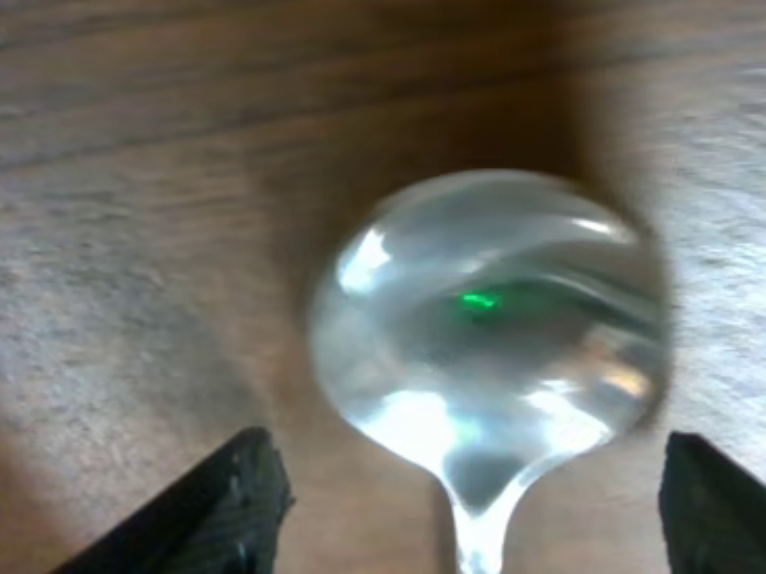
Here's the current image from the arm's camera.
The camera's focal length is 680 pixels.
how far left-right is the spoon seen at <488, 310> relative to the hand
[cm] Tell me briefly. Maybe 0.3 cm right.
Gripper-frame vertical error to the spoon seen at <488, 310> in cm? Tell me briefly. Around 2.7 cm up, I think.
